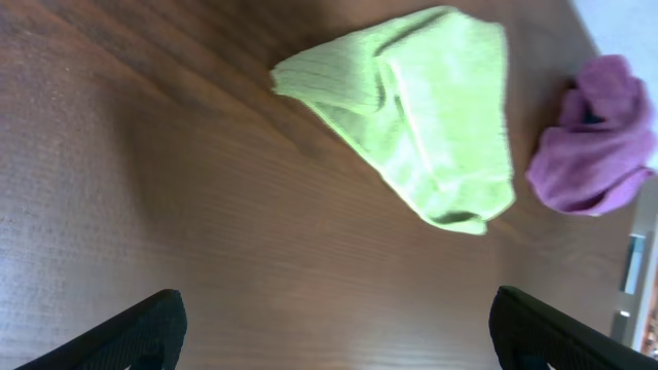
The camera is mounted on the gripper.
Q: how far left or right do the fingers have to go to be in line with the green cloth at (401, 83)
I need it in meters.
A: 0.052 meters to the right
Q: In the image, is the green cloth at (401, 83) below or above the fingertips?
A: Above
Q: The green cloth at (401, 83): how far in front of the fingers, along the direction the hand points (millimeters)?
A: Approximately 187 millimeters
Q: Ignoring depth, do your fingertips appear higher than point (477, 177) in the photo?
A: No
